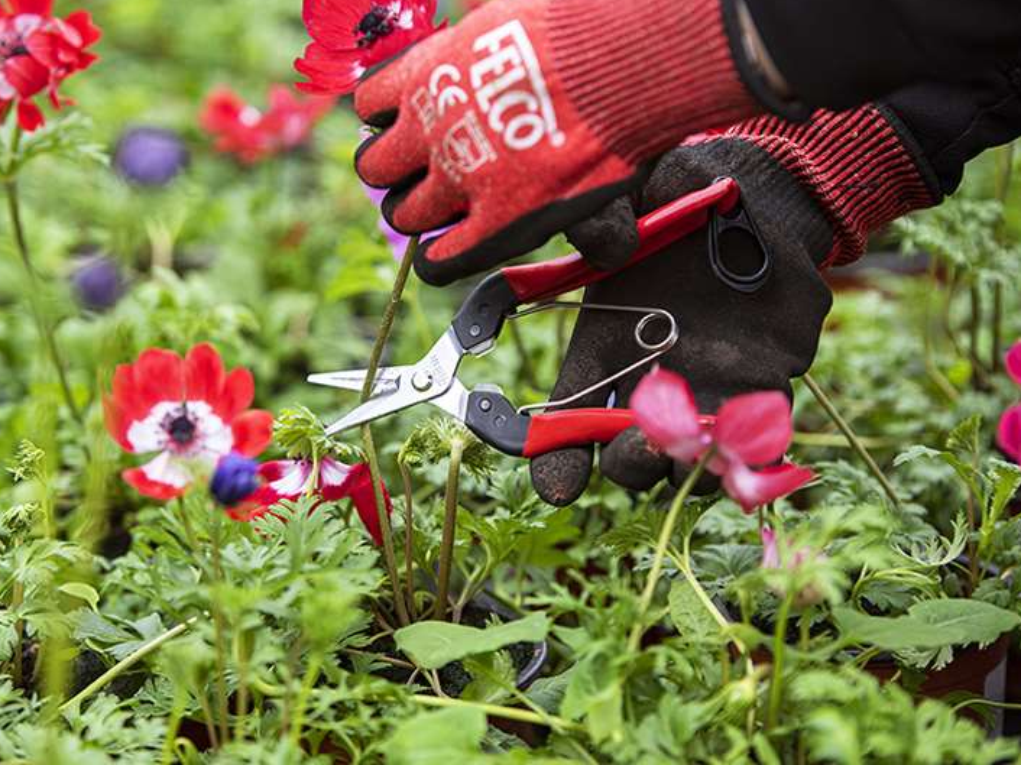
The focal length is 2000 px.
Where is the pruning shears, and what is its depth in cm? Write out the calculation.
Pixel: (532, 300)
Opposite edges: (329, 434), (749, 221)
Span in pixels = √((749 - 329)² + (434 - 221)²) = 471 px
Actual span ≈ 18.2 cm
Distance = focal length · actual span / span in pixels = 2000 · 18.2 / 471 = 77.3 cm
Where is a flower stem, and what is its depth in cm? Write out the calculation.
Pixel: (369, 433)
Opposite edges: (398, 618), (409, 239)
Span in pixels = √((409 - 398)² + (618 - 239)²) = 379 px
Actual span ≈ 14.5 cm
Distance = focal length · actual span / span in pixels = 2000 · 14.5 / 379 = 76.5 cm
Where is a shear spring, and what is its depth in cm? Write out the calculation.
Pixel: (638, 336)
Opposite edges: (518, 408), (676, 324)
Span in pixels = √((676 - 518)² + (408 - 324)²) = 179 px
Actual span ≈ 7.0 cm
Distance = focal length · actual span / span in pixels = 2000 · 7.0 / 179 = 78.2 cm
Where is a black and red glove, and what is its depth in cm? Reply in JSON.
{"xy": [553, 101], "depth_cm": 70.9}
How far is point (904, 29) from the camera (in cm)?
67.8
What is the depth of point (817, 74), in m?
0.690
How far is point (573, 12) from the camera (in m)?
0.716
